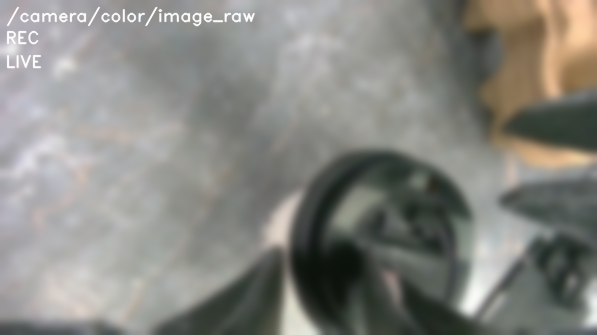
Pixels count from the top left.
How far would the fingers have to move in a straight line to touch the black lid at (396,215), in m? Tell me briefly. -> It measures 0.035 m.
